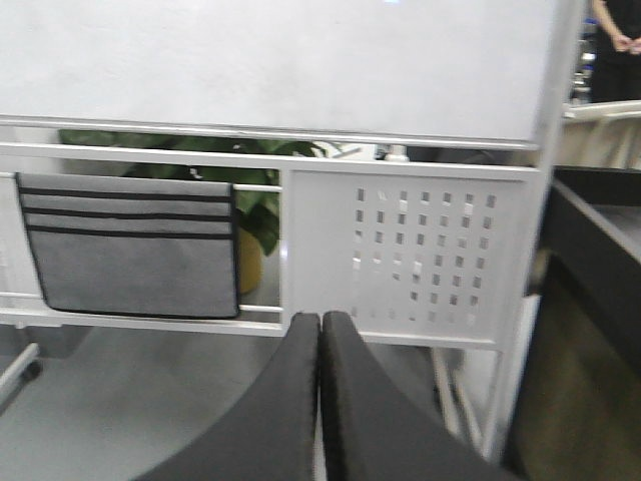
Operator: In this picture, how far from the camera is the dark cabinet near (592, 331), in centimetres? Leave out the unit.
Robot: 80.9
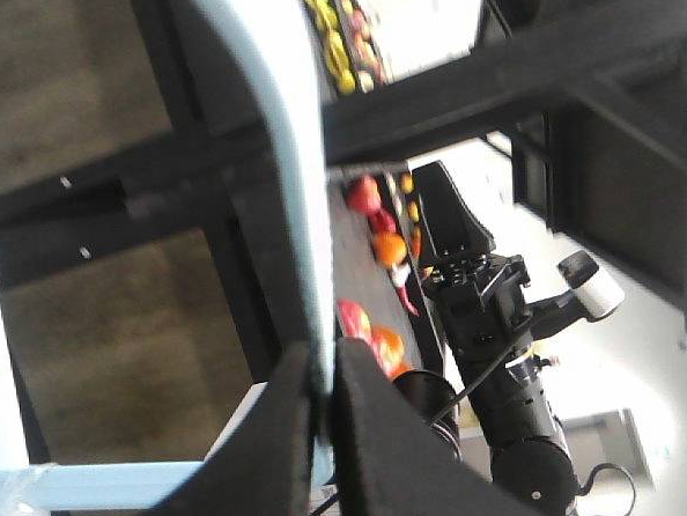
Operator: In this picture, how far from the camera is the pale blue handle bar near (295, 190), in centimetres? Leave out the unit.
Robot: 8.9
